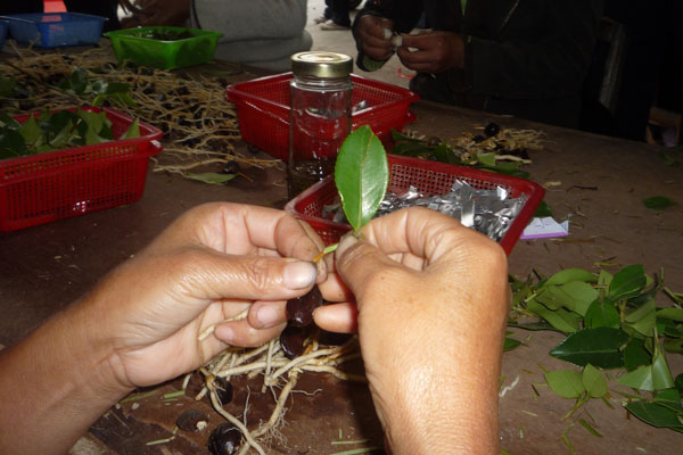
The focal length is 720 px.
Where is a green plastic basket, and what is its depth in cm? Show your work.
Location: (164, 50)
Edge pixels: (112, 44), (215, 48)
Apparent size = √((215 - 112)² + (48 - 44)²) = 103 px
Actual size ≈ 18.6 cm
Depth = focal length × actual size / apparent size = 720 × 18.6 / 103 = 130.0 cm
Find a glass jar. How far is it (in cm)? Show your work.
Location: (317, 116)
Edge pixels: (303, 190), (327, 52)
Apparent size = √((327 - 303)² + (190 - 52)²) = 140 px
Actual size ≈ 15.9 cm
Depth = focal length × actual size / apparent size = 720 × 15.9 / 140 = 81.8 cm
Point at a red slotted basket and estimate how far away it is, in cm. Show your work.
Location: (424, 184)
Edge pixels: (287, 203), (542, 187)
Apparent size = √((542 - 287)² + (203 - 187)²) = 256 px
Actual size ≈ 27.0 cm
Depth = focal length × actual size / apparent size = 720 × 27.0 / 256 = 75.9 cm
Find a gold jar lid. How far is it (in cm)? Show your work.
Location: (321, 64)
Edge pixels: (291, 63), (352, 66)
Apparent size = √((352 - 291)² + (66 - 63)²) = 61 px
Actual size ≈ 6.1 cm
Depth = focal length × actual size / apparent size = 720 × 6.1 / 61 = 72.0 cm
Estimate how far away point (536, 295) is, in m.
0.686
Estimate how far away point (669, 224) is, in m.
0.840
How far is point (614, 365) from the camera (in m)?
0.627
